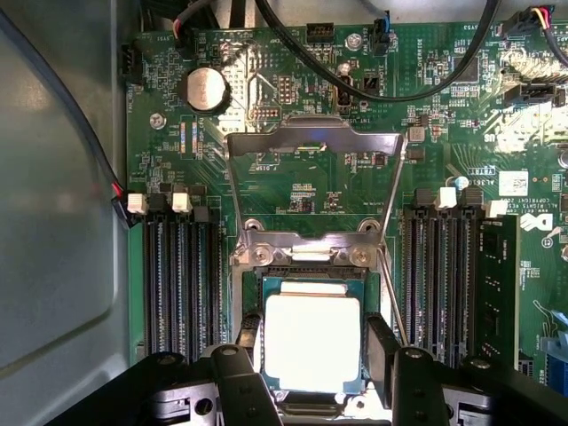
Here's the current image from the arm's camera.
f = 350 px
1. Guess how far the spot at 82,213 is from the lens.
Looks like 14.1 centimeters.
2. Judging from the image, how far is the spot at 72,390 from the small flat square cpu at 312,337?
About 9.8 centimeters.
3. What's the depth of the spot at 232,91 in this frame?
16.7 centimeters from the camera.
4. Give me the range from the camera to the spot at 505,306.
Its depth is about 13.7 centimeters.
5. Work out how far the small flat square cpu at 312,337 is from the camera's viewpoint.
15.2 centimeters, roughly.
6. From where this photo was taken, how far away is the dark square socket at 277,270?
About 16.4 centimeters.
7. please estimate depth for the spot at 262,138
Depth: 11.5 centimeters.
